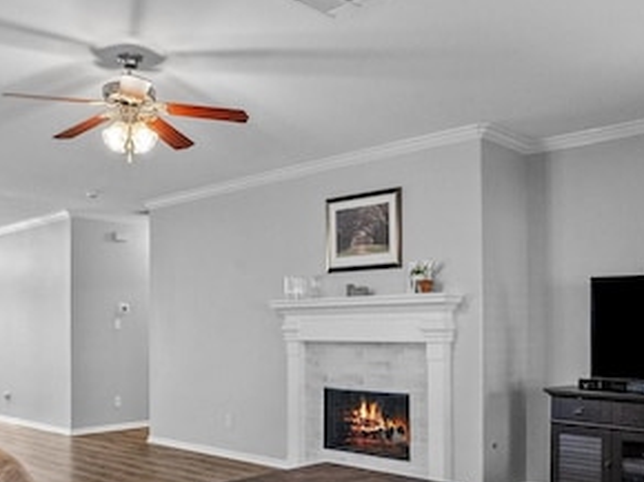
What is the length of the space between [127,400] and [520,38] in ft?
23.2

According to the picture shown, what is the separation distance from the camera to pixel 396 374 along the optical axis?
581 centimetres

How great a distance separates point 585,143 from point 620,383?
1.79 metres

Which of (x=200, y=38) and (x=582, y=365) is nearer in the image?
(x=200, y=38)

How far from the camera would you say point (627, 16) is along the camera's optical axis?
3.60 metres

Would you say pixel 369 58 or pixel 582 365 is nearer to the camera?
pixel 369 58

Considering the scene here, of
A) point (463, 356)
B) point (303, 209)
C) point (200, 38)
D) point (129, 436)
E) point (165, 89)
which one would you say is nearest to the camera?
point (200, 38)

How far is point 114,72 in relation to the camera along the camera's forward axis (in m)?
4.16

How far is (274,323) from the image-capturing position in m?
6.78

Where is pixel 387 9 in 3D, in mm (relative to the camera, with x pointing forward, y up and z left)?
(3501, 1017, -288)

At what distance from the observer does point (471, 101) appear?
15.8 feet

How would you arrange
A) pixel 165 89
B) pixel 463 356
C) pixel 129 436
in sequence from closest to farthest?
pixel 165 89, pixel 463 356, pixel 129 436

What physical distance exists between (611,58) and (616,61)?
0.05 metres

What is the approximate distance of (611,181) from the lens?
5485 mm

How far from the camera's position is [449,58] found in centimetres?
412

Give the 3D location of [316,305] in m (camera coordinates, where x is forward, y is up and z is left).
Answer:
(6.24, -0.55, 0.05)

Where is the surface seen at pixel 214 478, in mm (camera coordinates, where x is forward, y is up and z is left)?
(6053, -1998, 906)

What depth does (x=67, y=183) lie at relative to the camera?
7149 millimetres

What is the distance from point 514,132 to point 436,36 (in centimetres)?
193

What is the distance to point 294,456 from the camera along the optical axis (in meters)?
6.32

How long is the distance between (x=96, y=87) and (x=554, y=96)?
2.76m

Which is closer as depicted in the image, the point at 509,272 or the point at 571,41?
the point at 571,41

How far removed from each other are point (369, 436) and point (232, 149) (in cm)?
257
